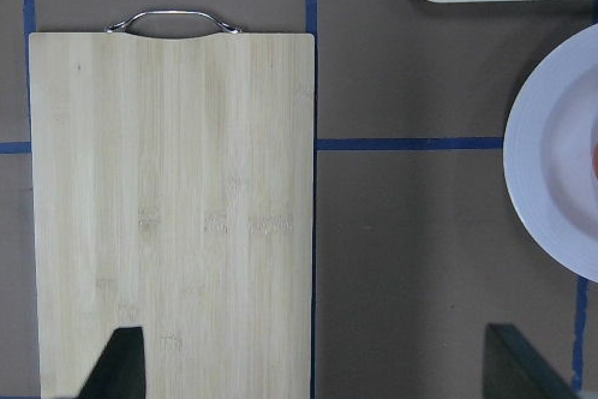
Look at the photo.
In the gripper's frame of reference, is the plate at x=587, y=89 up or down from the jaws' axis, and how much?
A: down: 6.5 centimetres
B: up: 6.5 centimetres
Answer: B
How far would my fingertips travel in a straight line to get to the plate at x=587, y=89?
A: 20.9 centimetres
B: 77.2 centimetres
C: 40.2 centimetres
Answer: C
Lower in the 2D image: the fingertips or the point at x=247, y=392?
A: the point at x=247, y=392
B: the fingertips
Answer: A
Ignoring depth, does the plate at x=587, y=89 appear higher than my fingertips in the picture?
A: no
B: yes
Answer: B
